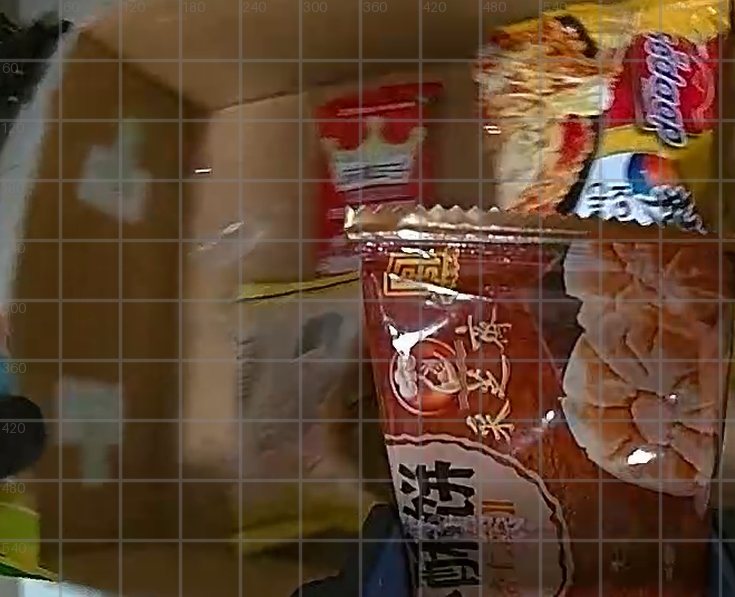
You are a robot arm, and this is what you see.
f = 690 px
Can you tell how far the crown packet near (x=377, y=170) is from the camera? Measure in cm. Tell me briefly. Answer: 34.7 cm from the camera.
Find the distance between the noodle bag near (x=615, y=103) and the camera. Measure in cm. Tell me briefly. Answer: About 27.0 cm from the camera.
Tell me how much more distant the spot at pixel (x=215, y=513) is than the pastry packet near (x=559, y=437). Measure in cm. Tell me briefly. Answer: Around 25.1 cm, I think.
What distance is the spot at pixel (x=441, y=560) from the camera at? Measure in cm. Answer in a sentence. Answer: The camera is 11.7 cm from the spot at pixel (x=441, y=560).
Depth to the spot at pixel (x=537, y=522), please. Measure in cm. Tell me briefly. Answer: Maybe 11.0 cm.
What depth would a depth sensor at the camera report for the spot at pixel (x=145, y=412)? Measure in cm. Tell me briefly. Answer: Roughly 37.2 cm from the viewpoint.
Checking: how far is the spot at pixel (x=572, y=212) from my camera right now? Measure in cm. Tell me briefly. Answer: Close to 26.9 cm.
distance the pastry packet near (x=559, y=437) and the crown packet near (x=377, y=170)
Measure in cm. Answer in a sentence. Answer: I get 25.7 cm.
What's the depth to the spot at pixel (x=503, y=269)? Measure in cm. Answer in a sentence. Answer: It's 10.7 cm away.
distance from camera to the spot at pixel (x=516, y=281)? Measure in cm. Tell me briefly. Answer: 10.6 cm.
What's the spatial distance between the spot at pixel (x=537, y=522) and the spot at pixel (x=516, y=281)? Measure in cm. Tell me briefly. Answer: 4.1 cm or so.
